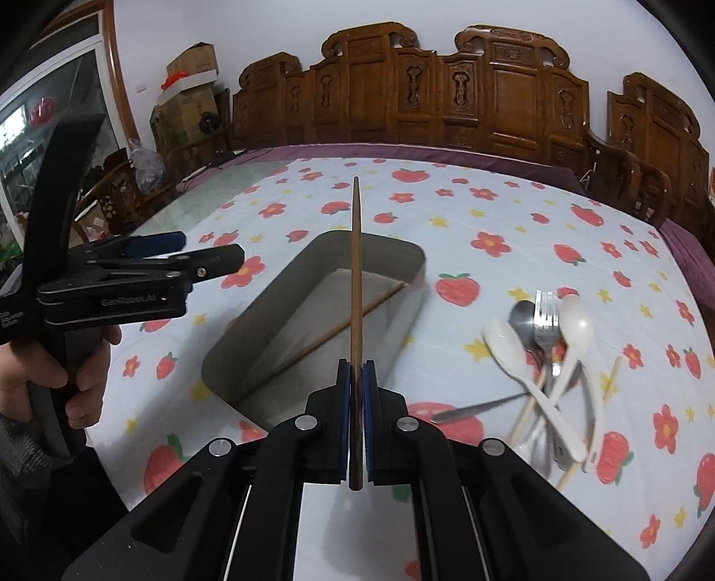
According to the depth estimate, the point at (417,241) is 357 millimetres from the camera.
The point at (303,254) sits 278 millimetres from the camera.
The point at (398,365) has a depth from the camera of 232 millimetres.
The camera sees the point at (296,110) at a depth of 1292 millimetres.
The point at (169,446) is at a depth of 189 millimetres.
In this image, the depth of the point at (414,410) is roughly 201 millimetres.
